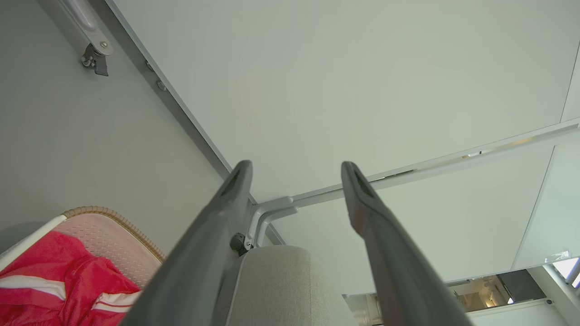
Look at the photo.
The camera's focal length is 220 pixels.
**Estimate the true distance between the basket at (113,218) and the point at (275,291). Roughly is fine.**
419 mm

**Compared to the point at (275,291), how much farther from the lens is the point at (472,210)? Roughly is fine.**
358 mm

**How far from the camera would you say the point at (97,281) is? Roughly is fine.**
364 mm

**What's the spatial distance between the point at (371,55) and the point at (292,23)? Roughly is fine.**
223 mm

**More than 370 mm between the camera and the point at (371,55)? (yes/no)**
yes

**please estimate depth for the basket at (113,218)
Roughly is fine.**
349 mm

**How far off is the point at (276,141) from whoever took this picture? Roughly is fine.**
766 mm

